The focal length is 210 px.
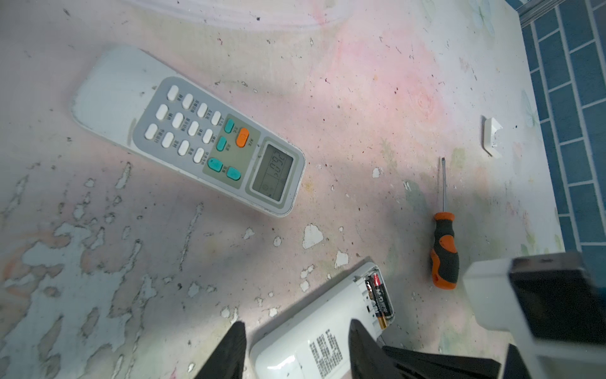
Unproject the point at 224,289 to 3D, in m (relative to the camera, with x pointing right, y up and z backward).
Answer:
(-0.048, -0.052, -0.145)

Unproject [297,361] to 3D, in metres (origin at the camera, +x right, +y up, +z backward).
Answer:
(0.002, -0.100, -0.147)

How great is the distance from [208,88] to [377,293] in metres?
0.210

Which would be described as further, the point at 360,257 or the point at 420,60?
the point at 420,60

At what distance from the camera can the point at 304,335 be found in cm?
15.1

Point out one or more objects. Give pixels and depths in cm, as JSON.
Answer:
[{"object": "small white cover", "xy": [490, 138], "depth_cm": 33.9}, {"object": "orange-and-black screwdriver", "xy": [444, 249], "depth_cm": 23.1}]

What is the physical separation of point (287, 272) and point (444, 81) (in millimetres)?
349

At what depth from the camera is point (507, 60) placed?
0.438 metres

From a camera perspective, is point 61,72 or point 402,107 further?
point 402,107

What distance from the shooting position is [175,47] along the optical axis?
0.152 metres

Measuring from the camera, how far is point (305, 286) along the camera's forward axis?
0.564 feet

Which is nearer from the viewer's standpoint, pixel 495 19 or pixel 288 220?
pixel 288 220

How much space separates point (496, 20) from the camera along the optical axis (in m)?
0.439

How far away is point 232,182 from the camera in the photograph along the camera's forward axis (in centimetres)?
14.1

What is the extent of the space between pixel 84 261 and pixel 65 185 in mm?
40

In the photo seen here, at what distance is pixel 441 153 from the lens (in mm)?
286

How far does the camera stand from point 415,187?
25.1 centimetres

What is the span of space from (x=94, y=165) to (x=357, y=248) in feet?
0.655
